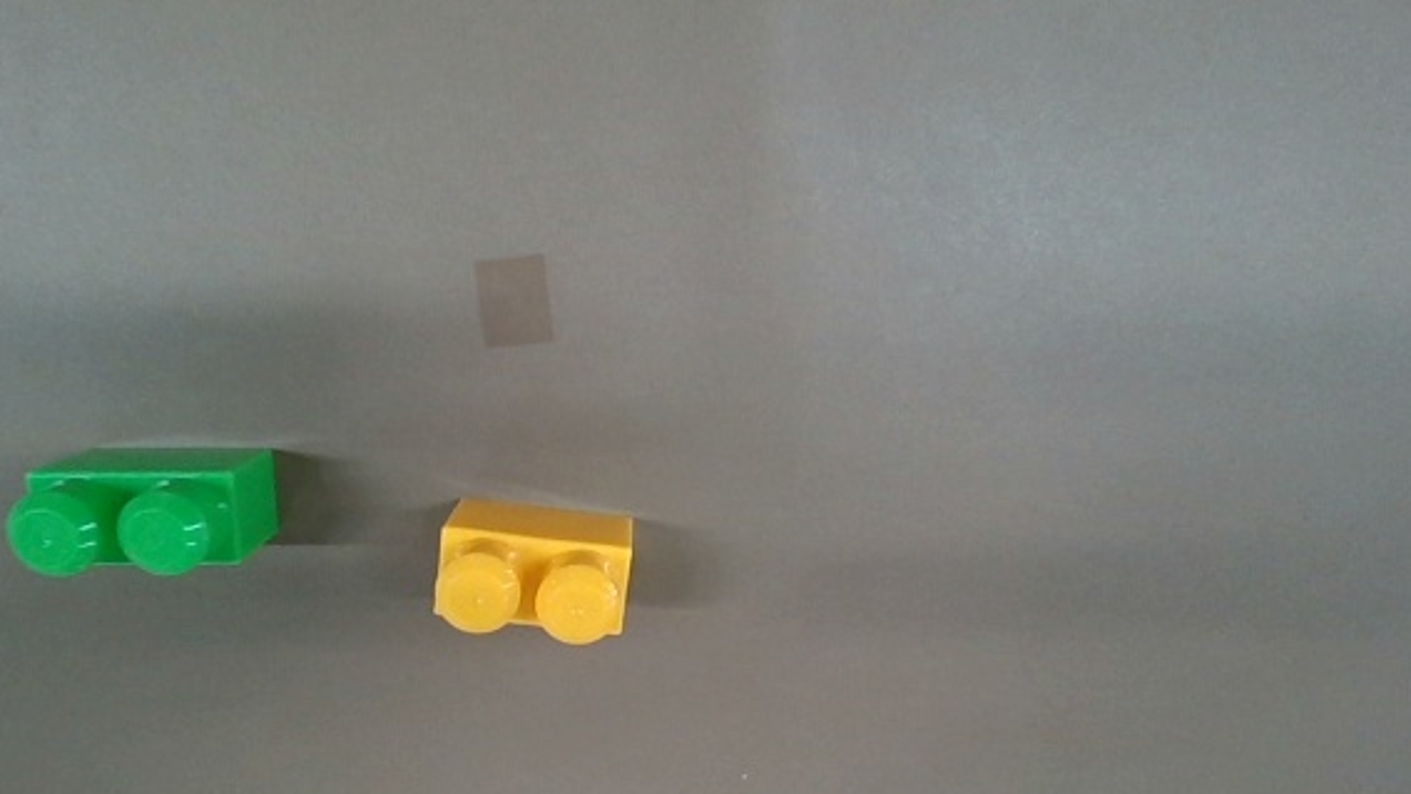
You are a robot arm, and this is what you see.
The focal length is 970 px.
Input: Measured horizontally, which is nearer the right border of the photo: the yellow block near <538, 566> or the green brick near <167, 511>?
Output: the yellow block
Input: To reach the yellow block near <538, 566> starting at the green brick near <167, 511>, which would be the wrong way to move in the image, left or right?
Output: left
